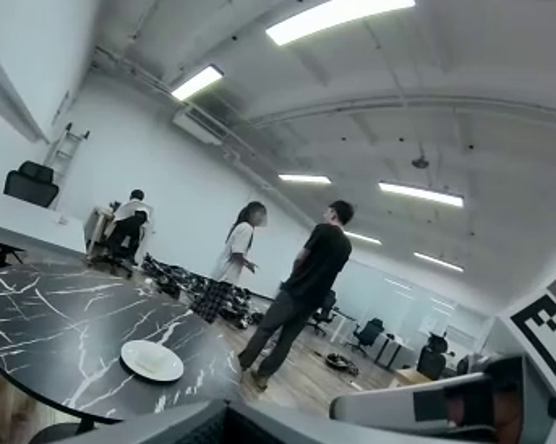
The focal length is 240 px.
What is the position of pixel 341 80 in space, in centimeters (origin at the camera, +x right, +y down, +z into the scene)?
(83.2, -180.9, 311.4)

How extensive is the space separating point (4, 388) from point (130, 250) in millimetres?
2597

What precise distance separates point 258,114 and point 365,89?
196.3 cm

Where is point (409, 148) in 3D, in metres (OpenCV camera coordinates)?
(2.124, -1.246, 3.992)

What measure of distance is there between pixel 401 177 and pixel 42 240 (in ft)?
17.608

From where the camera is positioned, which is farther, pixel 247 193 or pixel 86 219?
pixel 247 193

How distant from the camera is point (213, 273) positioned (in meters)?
2.350

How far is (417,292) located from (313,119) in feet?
15.354

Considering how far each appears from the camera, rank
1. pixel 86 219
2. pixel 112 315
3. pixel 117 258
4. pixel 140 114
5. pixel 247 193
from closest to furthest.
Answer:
1. pixel 112 315
2. pixel 117 258
3. pixel 86 219
4. pixel 140 114
5. pixel 247 193

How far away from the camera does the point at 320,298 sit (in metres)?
2.139

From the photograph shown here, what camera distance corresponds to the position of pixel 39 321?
34.1 centimetres

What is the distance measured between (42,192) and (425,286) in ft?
24.249

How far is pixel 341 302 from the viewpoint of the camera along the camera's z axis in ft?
20.437

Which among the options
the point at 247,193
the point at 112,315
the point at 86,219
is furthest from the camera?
the point at 247,193

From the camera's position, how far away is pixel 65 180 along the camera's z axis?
3296 mm

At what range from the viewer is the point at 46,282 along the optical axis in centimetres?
51.0

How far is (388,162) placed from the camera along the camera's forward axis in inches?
181.92

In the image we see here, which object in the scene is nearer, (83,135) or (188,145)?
(83,135)

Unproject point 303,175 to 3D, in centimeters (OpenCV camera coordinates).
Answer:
(49.3, -87.5, 483.0)

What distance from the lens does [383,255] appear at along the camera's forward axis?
6.495 m

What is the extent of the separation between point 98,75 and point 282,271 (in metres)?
5.705

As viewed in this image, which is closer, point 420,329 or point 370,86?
point 370,86

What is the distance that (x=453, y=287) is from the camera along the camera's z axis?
5648 millimetres
